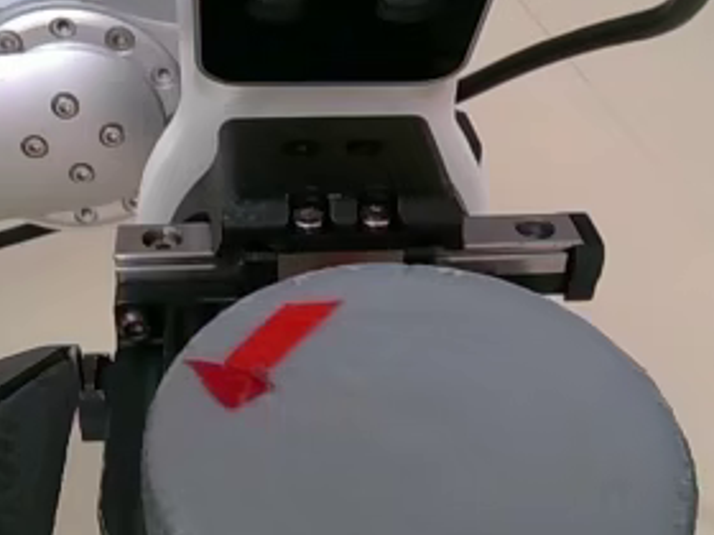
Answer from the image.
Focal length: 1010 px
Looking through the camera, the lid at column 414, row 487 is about seventy-eight millimetres away.
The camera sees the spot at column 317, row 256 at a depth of one hundred forty-seven millimetres.
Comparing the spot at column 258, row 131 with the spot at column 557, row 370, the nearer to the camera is the spot at column 557, row 370.
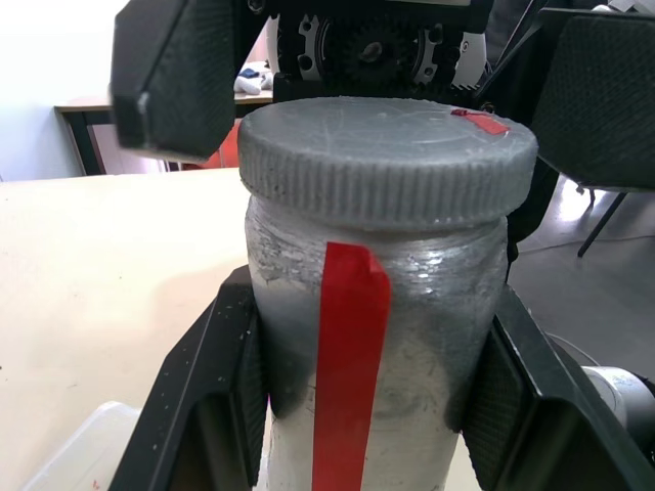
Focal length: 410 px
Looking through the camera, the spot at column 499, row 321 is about sixty-nine millimetres away.
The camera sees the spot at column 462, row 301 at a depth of sixty-one millimetres.
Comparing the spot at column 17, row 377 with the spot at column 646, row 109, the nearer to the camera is the spot at column 646, row 109.
